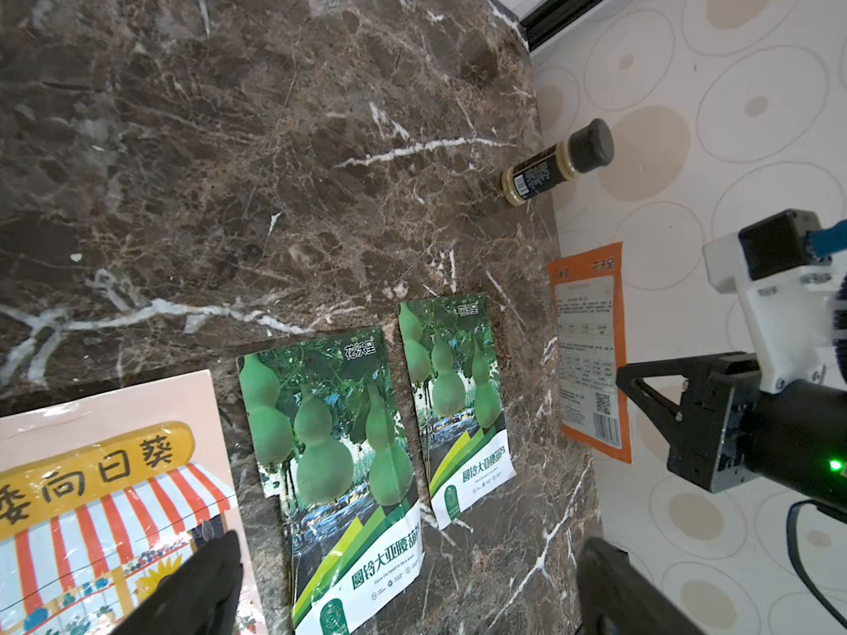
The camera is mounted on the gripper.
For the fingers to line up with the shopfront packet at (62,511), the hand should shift 143 mm to the left.
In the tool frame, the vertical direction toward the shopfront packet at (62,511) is down.
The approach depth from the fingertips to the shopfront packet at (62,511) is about 51 mm.
